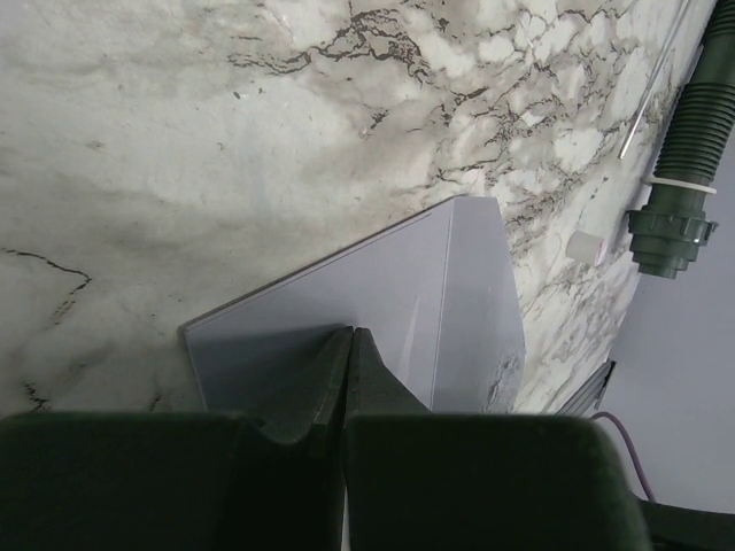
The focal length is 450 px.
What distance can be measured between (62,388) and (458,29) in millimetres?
143

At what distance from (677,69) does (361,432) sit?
17.63 inches

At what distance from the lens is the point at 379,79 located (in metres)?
0.12

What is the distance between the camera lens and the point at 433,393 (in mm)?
226

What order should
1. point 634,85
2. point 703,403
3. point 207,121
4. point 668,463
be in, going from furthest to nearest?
point 668,463 → point 703,403 → point 634,85 → point 207,121

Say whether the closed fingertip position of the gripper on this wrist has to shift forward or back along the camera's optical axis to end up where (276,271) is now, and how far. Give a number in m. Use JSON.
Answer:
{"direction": "back", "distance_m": 0.029}

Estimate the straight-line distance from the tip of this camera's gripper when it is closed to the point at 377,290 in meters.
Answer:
0.02

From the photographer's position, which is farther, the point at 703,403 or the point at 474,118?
the point at 703,403

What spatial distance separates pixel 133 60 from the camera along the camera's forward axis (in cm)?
7.7

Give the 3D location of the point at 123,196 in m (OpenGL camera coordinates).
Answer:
(-0.047, 0.016, -0.084)

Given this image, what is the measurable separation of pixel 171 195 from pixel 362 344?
6.1cm

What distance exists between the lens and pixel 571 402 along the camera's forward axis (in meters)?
0.60

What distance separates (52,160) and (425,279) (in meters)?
0.13

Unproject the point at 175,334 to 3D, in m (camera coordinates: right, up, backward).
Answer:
(-0.046, -0.012, -0.104)

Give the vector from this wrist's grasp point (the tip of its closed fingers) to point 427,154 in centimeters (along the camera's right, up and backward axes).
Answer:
(2.6, 6.1, -0.2)

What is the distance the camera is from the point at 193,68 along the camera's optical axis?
8.5cm

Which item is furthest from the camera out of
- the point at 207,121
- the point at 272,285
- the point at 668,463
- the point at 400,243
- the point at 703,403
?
the point at 668,463

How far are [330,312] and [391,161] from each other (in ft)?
0.17

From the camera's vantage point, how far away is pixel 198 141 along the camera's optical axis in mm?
91

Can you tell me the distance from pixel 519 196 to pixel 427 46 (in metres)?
0.11

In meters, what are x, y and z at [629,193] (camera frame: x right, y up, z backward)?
(0.230, 0.078, -0.398)

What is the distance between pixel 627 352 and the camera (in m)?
0.70

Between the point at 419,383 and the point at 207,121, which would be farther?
the point at 419,383

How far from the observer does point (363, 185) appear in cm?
13.3

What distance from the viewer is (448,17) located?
5.24 inches

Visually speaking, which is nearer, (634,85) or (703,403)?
(634,85)

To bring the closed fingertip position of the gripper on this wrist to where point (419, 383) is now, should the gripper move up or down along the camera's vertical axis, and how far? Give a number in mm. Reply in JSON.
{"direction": "down", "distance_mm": 29}
